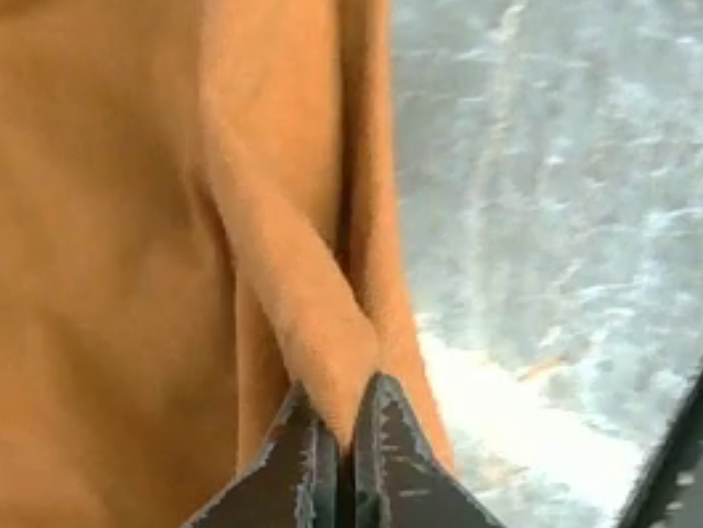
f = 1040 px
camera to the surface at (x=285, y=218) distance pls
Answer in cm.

13.6

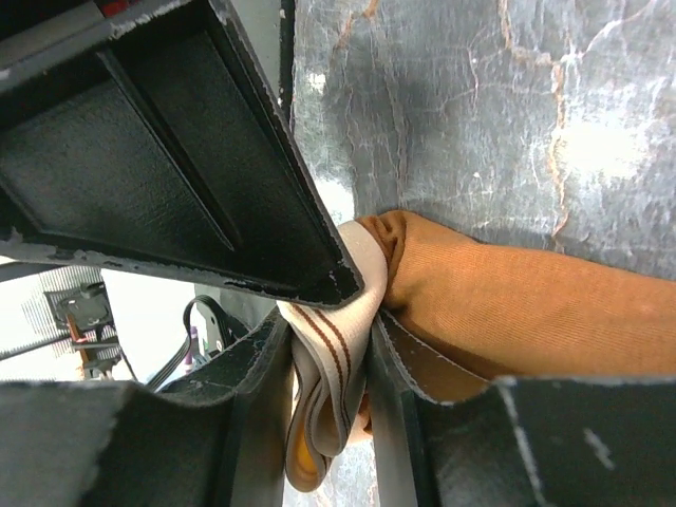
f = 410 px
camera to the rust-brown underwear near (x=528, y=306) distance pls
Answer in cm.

9.8

